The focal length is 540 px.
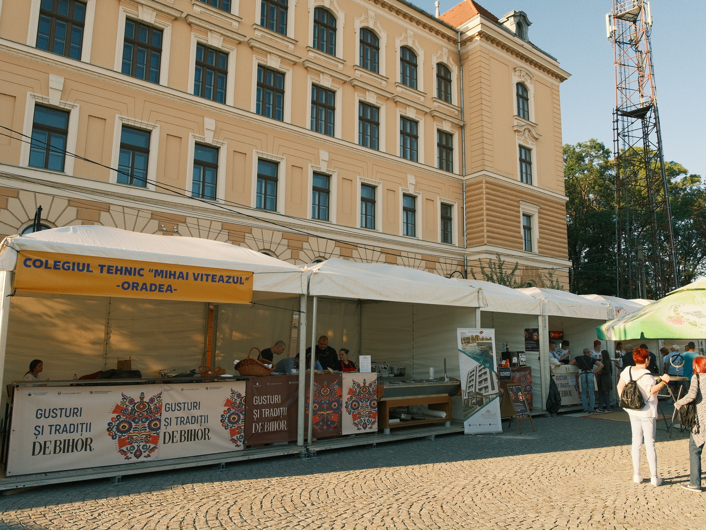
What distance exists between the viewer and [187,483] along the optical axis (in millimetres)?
6734

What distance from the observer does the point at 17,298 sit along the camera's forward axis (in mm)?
9653

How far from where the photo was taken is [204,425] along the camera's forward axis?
25.6 feet

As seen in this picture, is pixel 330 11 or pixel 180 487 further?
pixel 330 11

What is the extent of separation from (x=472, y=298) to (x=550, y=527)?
6.33 m

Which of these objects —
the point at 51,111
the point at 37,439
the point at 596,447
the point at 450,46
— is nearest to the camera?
the point at 37,439

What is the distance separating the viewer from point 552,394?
13.9 metres

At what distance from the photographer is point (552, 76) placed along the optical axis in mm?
27848

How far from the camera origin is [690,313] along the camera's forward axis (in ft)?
28.6

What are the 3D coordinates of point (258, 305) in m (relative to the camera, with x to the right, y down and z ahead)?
(-2.26, 0.96, 12.92)

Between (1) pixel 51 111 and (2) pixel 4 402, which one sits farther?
(1) pixel 51 111

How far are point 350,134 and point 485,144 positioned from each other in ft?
22.1

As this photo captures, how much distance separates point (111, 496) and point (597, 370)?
12711 mm

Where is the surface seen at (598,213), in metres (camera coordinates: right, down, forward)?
(18.16, -3.80, 39.96)

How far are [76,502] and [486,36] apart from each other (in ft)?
80.1

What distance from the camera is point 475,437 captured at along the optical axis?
10.5 meters

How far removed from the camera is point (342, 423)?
940 cm

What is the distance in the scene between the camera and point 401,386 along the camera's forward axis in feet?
33.5

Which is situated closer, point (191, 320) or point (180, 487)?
point (180, 487)

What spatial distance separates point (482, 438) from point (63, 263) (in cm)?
790

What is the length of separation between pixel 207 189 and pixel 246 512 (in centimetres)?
1247

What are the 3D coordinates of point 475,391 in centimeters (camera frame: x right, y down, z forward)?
(247, 256, 1090)

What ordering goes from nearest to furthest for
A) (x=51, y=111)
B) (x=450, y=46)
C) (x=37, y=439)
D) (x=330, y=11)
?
(x=37, y=439) < (x=51, y=111) < (x=330, y=11) < (x=450, y=46)
